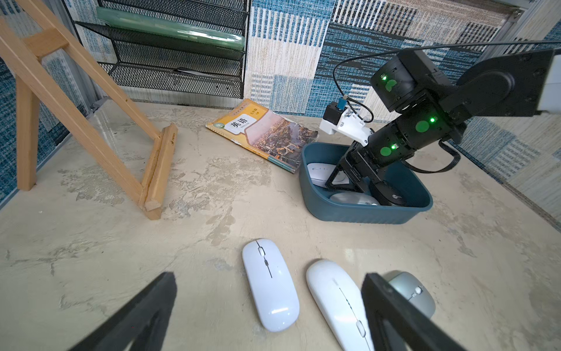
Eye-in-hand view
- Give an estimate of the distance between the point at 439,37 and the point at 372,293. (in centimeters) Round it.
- 79 centimeters
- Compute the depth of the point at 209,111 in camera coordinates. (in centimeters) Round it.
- 58 centimeters
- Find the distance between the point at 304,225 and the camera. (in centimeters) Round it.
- 35 centimeters
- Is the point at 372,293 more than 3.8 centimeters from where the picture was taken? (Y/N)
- Y
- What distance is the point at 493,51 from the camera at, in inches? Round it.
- 25 inches
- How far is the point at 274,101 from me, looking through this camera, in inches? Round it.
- 25 inches
